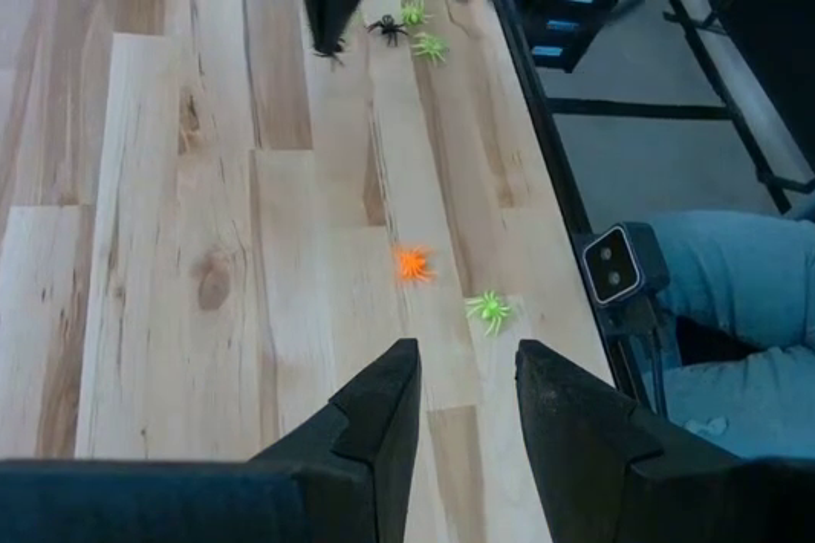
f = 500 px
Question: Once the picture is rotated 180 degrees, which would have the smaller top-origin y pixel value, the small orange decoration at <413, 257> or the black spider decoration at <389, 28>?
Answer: the small orange decoration

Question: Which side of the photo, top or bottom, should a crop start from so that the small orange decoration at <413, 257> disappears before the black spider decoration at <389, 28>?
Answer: bottom

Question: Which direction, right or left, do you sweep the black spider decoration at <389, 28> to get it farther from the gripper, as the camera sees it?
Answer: left

